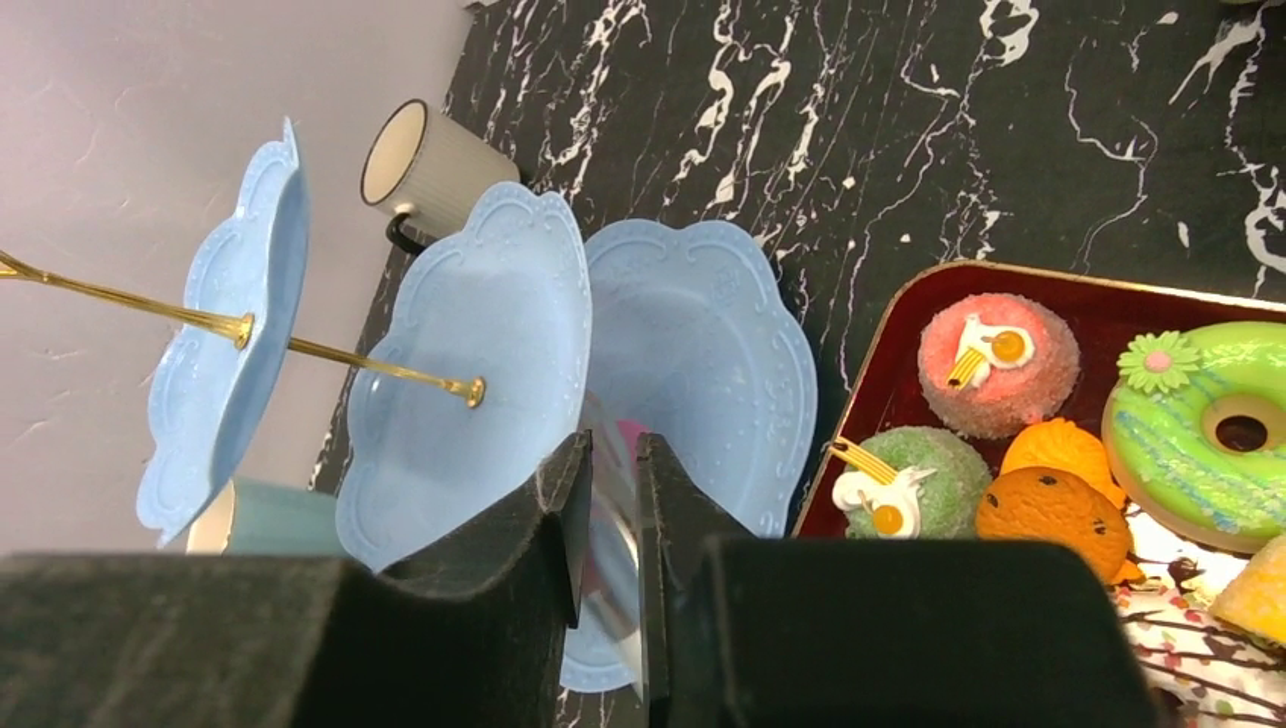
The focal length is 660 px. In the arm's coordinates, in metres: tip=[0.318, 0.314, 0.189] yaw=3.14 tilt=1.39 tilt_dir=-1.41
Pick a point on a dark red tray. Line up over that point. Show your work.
Dark red tray: at (1113, 310)
Spot straight below the gripper: (900, 548)
Error right in the picture ≈ 0.094 m
Error up in the picture ≈ 0.070 m
Picture right, in the arm's axes = (cos(yaw), sin(yaw)) = (cos(3.14), sin(3.14)) = (-1.000, 0.002)
Picture up, in the arm's axes = (-sin(yaw), cos(yaw)) = (-0.002, -1.000)
Move = error right × picture right + error up × picture up = 0.094 × (-1.000, 0.002) + 0.070 × (-0.002, -1.000) = (-0.094, -0.070) m
New position = tip + move = (0.318, 0.314) + (-0.094, -0.070) = (0.224, 0.244) m
Distance to move = √((-0.094)² + (-0.070)²) = 0.117 m
Lined up before moving (within 0.02 m)? 0.117 ≥ 0.02, so no
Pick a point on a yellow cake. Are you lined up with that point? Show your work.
Yellow cake: at (1247, 605)
Spot straight below the gripper: (900, 548)
Error right in the picture ≈ 0.098 m
Error up in the picture ≈ -0.033 m
Picture right, in the arm's axes = (cos(yaw), sin(yaw)) = (cos(3.14), sin(3.14)) = (-1.000, 0.002)
Picture up, in the arm's axes = (-sin(yaw), cos(yaw)) = (-0.002, -1.000)
Move = error right × picture right + error up × picture up = 0.098 × (-1.000, 0.002) + (-0.033) × (-0.002, -1.000) = (-0.098, 0.033) m
New position = tip + move = (0.318, 0.314) + (-0.098, 0.033) = (0.220, 0.347) m
Distance to move = √((-0.098)² + 0.033²) = 0.103 m
Lined up (within 0.02 m)? 0.103 ≥ 0.02, so no
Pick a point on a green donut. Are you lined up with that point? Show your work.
Green donut: at (1194, 413)
Spot straight below the gripper: (900, 548)
Error right in the picture ≈ 0.104 m
Error up in the picture ≈ 0.022 m
Picture right, in the arm's axes = (cos(yaw), sin(yaw)) = (cos(3.14), sin(3.14)) = (-1.000, 0.002)
Picture up, in the arm's axes = (-sin(yaw), cos(yaw)) = (-0.002, -1.000)
Move = error right × picture right + error up × picture up = 0.104 × (-1.000, 0.002) + 0.022 × (-0.002, -1.000) = (-0.104, -0.022) m
New position = tip + move = (0.318, 0.314) + (-0.104, -0.022) = (0.214, 0.292) m
Distance to move = √((-0.104)² + (-0.022)²) = 0.106 m
Lined up (within 0.02 m)? 0.106 ≥ 0.02, so no
